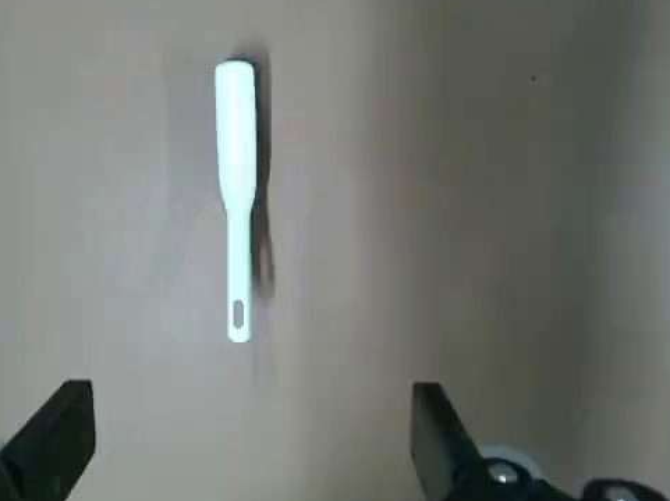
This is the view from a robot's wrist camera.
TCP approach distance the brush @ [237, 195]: 15.5 inches
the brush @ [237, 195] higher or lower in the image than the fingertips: higher
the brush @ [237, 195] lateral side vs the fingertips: left
